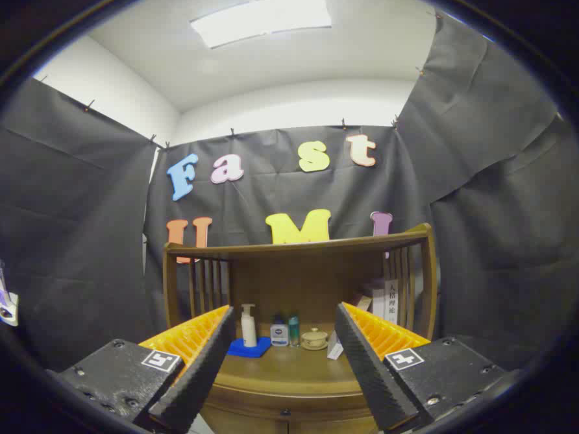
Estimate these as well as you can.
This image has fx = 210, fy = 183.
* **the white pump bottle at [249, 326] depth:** 60 centimeters
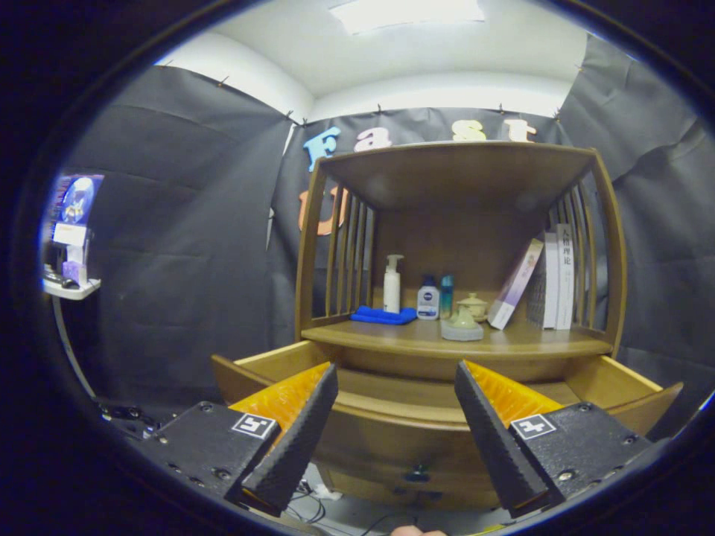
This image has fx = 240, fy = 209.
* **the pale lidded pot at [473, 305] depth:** 54 centimeters
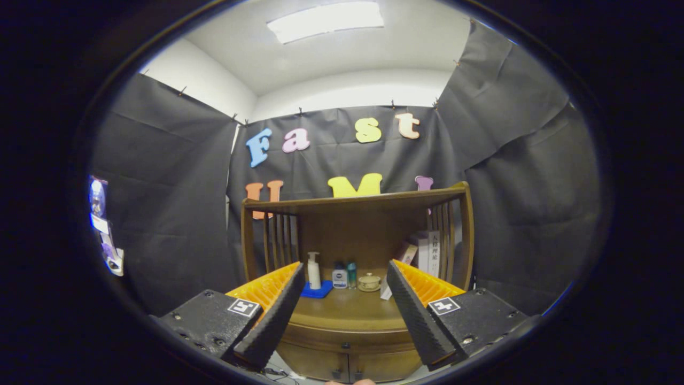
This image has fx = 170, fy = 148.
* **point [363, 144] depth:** 118 centimeters
